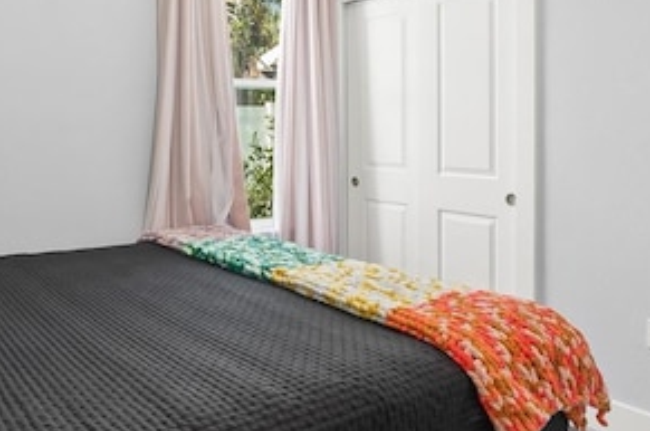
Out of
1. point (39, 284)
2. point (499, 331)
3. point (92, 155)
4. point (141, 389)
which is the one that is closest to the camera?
point (141, 389)

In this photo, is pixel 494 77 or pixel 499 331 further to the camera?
pixel 494 77

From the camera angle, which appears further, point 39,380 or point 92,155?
point 92,155

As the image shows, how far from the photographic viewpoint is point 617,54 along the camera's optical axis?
286cm

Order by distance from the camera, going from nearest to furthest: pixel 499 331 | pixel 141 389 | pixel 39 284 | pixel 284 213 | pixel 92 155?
pixel 141 389
pixel 499 331
pixel 39 284
pixel 92 155
pixel 284 213

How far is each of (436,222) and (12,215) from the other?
215cm

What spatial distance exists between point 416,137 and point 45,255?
6.74ft

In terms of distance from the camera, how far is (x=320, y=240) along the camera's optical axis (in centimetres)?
393

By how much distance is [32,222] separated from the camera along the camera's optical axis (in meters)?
2.91

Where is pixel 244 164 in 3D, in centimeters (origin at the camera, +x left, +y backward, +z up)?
(49, -386, 31)

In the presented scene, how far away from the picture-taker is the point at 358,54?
392 cm

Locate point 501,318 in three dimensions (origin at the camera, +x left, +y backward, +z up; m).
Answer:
(-0.43, -1.82, -0.25)

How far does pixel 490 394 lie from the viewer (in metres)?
1.63

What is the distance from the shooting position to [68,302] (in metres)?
1.94

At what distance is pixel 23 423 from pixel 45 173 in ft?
6.57

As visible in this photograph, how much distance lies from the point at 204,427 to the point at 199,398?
0.10 meters

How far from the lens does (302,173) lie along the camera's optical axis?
12.8 feet

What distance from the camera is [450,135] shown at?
3.49 meters

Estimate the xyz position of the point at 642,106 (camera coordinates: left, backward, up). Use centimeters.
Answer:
(-124, -281, 46)

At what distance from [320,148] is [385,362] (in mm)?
2462

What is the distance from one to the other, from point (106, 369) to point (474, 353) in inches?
33.3

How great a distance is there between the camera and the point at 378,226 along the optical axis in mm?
3963

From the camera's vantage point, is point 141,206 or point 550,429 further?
point 141,206
